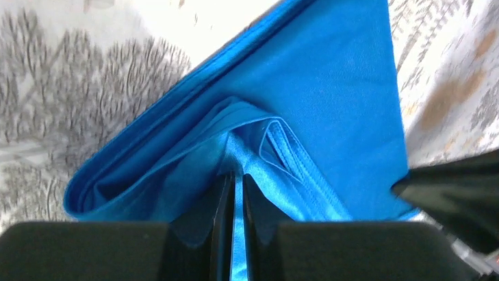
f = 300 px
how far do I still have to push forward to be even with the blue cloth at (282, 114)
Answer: 2.3 centimeters
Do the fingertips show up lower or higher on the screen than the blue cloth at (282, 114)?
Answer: lower
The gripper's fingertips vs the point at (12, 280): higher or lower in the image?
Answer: higher
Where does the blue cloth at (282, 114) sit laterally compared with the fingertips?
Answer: right: 2.3 centimeters
